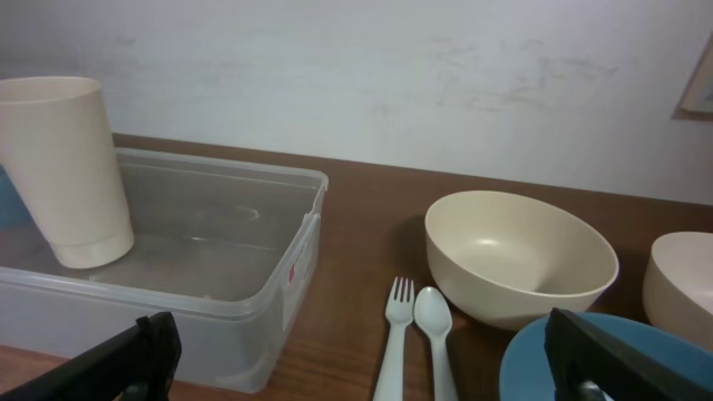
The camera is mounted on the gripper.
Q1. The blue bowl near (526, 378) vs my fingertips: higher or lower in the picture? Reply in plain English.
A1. In the picture, the blue bowl near (526, 378) appears lower than the fingertips.

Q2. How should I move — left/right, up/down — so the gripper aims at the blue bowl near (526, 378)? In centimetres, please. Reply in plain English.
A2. Just 10.9 cm right and 12.6 cm down.

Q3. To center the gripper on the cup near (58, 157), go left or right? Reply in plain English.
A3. Easy: left.

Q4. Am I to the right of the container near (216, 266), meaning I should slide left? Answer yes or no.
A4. Yes.

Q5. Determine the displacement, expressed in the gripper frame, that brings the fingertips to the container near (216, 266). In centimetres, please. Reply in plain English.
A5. Go 14.3 cm left, 14.8 cm down and 23.9 cm forward.

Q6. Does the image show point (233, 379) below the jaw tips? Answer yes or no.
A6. Yes.

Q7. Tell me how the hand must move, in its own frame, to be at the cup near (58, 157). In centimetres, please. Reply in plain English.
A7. The fingertips will meet the cup near (58, 157) after a gripper-frame move of 24.9 cm left, 2.2 cm down and 21.5 cm forward.

